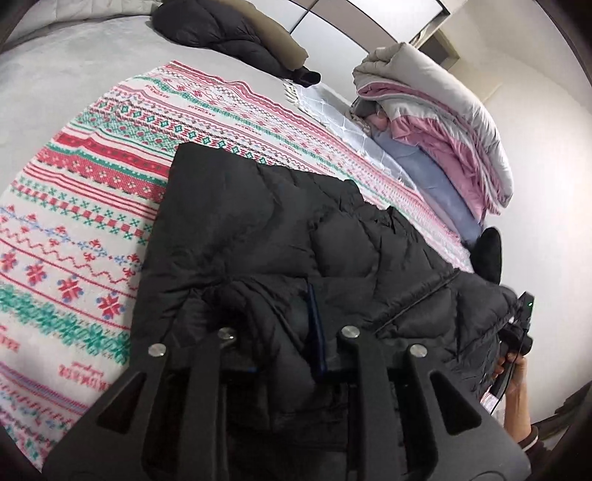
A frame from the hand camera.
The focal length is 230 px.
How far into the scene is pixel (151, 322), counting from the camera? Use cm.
The camera is 8.8cm from pixel (151, 322).
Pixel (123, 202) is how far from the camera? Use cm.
It's about 12.1cm away.
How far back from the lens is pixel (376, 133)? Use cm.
That's 66.2cm.
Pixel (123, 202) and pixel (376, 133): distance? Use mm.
I'd say 747mm.
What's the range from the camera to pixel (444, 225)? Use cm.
Close to 81.8cm.
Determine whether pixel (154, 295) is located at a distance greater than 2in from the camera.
yes
